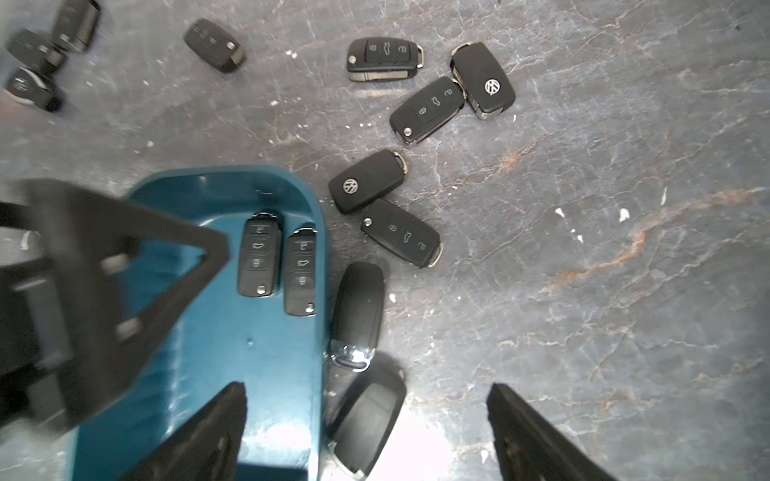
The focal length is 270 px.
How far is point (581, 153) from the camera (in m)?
0.227
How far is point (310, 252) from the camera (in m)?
0.220
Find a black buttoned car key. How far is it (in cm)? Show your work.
Position in the image: (429, 109)
Edge pixels: (396, 133), (460, 87)
Size in the image = sqrt((460 - 396)^2 + (133 - 87)^2) = 79 px
True size ≈ 6.7 cm
Distance from the camera = focal length * true size / size in the image = 270 * 6.7 / 79 = 22.9 cm
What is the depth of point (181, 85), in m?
0.287
